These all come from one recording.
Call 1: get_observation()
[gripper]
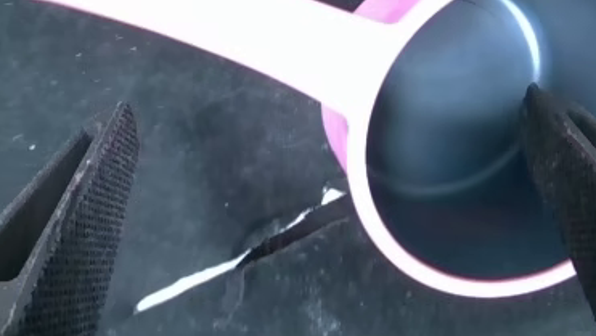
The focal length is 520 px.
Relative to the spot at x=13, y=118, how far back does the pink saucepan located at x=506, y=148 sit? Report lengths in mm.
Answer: 29 millimeters
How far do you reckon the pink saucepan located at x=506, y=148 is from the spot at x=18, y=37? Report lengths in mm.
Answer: 161 millimeters
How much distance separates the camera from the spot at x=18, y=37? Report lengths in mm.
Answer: 146 millimeters
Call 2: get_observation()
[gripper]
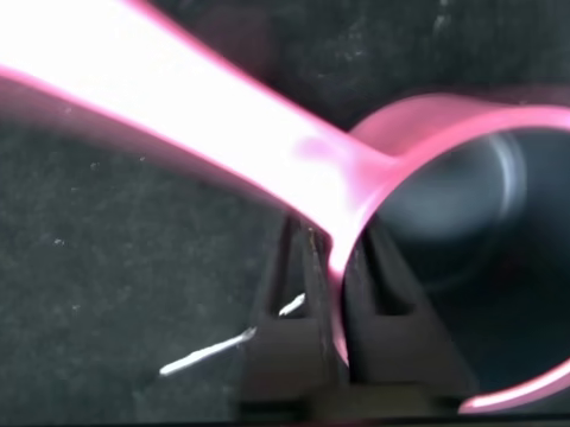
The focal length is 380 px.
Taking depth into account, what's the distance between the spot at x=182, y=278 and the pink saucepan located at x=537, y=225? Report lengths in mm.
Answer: 120 millimeters
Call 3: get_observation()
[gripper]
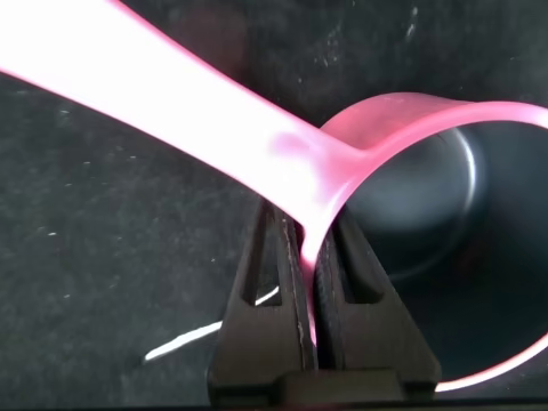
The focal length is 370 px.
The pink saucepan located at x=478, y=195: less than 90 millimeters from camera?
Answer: no
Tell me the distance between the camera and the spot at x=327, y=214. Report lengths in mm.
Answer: 71 millimeters
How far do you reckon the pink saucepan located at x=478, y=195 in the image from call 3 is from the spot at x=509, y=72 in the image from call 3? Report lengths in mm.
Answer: 48 millimeters
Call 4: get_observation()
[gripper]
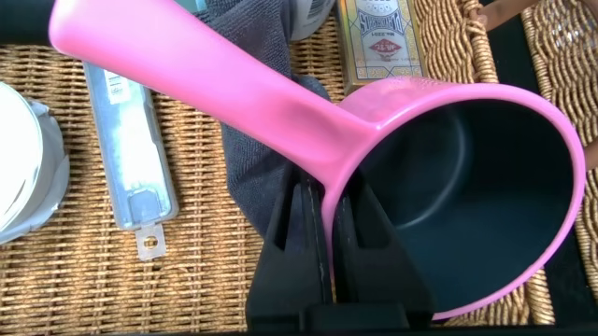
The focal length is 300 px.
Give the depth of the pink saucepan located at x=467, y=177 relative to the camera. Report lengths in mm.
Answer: 115 millimeters
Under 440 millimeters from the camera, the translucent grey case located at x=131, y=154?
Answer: yes
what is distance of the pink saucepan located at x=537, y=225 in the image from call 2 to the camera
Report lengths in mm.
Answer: 109 millimeters
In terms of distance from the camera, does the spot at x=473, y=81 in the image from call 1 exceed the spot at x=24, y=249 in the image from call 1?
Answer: yes
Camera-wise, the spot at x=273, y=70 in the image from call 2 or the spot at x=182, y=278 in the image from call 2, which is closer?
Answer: the spot at x=273, y=70 in the image from call 2
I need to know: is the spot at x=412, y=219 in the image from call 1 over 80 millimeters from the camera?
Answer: yes
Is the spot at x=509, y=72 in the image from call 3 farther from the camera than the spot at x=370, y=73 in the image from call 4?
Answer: no
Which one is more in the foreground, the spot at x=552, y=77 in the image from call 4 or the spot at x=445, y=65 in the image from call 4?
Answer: the spot at x=445, y=65 in the image from call 4
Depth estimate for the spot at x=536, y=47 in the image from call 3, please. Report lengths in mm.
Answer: 139 millimeters
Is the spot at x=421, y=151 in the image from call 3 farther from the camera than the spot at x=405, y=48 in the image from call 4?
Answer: no
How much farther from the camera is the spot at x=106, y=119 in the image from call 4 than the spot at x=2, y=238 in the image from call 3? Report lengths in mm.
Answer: 56 millimeters
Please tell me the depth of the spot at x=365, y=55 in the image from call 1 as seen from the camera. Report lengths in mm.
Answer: 112 millimeters
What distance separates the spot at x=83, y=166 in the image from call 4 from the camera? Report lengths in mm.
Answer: 197 millimeters
